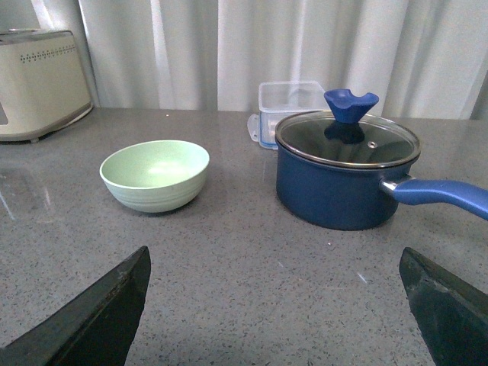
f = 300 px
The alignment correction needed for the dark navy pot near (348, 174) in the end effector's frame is 9.4 cm to the right and 7.0 cm down.
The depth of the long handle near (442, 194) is 25.4 cm.
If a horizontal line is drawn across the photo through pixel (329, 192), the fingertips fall below it.
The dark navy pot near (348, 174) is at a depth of 30.1 cm.
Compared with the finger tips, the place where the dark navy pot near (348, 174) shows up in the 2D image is higher.
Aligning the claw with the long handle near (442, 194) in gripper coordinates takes 15.9 cm to the right and 6.3 cm down.
